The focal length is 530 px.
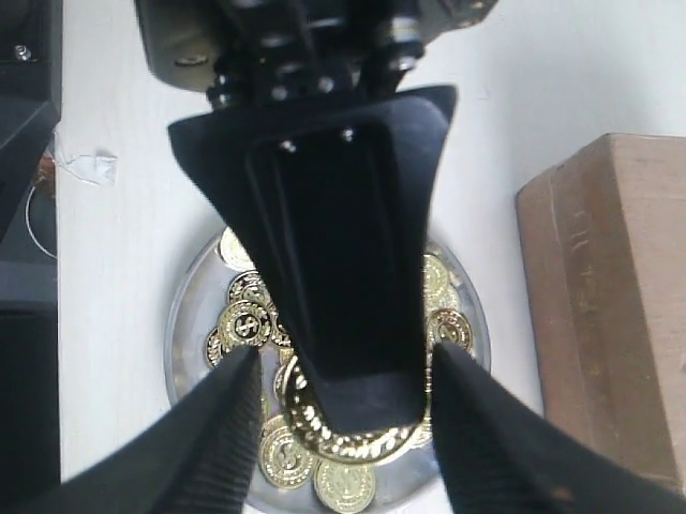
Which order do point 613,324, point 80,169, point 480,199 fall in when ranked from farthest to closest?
1. point 480,199
2. point 80,169
3. point 613,324

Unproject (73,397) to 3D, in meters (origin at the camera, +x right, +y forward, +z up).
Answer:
(-0.153, 0.306, -0.093)

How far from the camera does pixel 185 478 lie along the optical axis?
0.224 feet

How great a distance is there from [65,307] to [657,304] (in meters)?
0.324

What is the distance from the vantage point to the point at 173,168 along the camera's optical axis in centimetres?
35.1

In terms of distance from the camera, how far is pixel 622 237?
0.274 meters

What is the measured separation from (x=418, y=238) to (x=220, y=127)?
0.043 m

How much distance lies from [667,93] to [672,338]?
0.267 m

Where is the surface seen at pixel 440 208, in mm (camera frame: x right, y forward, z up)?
(71, 376, 20)

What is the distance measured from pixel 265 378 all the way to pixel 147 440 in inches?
9.96

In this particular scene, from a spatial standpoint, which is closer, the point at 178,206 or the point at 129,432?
the point at 129,432

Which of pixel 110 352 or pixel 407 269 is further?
pixel 110 352

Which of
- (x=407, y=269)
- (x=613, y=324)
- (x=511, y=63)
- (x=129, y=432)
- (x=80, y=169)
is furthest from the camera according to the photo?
(x=511, y=63)

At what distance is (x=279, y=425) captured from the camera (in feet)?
1.034

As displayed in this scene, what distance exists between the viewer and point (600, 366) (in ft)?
0.949

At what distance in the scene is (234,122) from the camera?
0.096m

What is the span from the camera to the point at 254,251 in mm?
104

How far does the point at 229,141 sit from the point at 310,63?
2.0 centimetres

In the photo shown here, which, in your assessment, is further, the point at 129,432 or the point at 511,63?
the point at 511,63

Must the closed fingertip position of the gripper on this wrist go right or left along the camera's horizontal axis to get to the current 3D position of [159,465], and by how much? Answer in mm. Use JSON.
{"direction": "left", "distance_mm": 26}

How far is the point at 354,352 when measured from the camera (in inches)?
4.44

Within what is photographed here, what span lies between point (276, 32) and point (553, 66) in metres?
0.392

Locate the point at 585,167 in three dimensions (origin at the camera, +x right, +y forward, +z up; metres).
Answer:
(0.140, 0.304, 0.039)

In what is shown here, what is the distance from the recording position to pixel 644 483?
0.068 m

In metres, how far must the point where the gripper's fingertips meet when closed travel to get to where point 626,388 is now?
0.211

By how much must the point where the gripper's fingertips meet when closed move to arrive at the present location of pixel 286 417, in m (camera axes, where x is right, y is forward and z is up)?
(-0.034, 0.196, -0.074)

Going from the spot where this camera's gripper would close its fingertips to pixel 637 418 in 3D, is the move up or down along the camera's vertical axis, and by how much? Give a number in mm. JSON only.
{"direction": "down", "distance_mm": 55}
